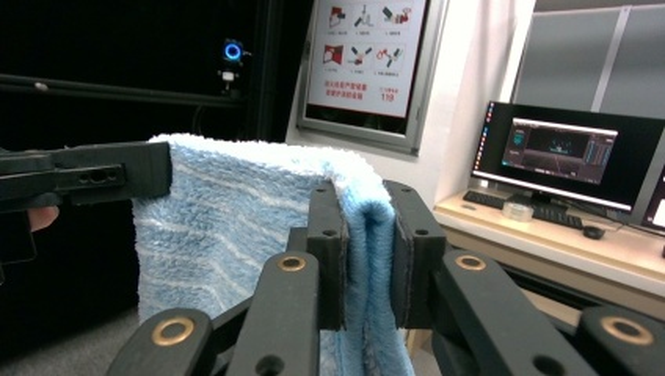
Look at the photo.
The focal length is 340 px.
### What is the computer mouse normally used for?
moving a cursor and clicking

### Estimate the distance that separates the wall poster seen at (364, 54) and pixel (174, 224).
I'd say 135 centimetres.

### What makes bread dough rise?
yeast

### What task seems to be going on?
A towel is being held up between grippers, perhaps to fold it or hand it over.

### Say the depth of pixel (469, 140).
The camera is 147 centimetres from pixel (469, 140).

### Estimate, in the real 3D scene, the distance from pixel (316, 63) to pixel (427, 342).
That's roughly 142 centimetres.

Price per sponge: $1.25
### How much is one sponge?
$1.25

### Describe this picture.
Black grippers hold up a fluffy light blue striped towel in a room with a framed poster on the wall and a monitor on a desk.

